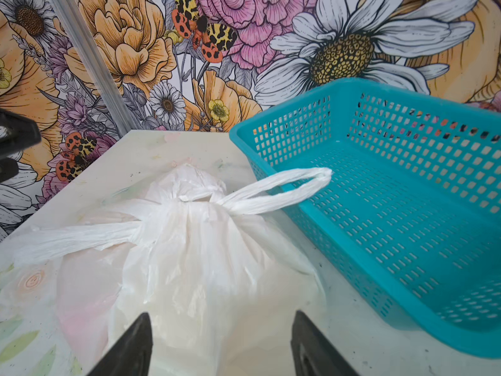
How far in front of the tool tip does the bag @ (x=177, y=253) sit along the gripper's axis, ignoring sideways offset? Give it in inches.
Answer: Estimated 3.6 in.
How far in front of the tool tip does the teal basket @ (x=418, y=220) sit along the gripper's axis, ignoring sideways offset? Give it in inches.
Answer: Estimated 7.4 in.
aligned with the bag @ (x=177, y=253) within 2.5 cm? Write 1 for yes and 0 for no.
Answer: 0
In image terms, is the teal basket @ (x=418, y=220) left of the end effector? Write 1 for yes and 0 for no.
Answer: 0
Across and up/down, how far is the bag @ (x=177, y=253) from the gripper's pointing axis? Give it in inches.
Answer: The sideways and vertical offset from the gripper's axis to the bag @ (x=177, y=253) is 1.5 in to the left and 1.5 in down.
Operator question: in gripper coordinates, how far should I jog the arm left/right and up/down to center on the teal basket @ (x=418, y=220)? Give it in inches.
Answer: You'd move 10.8 in to the right and 2.6 in down.
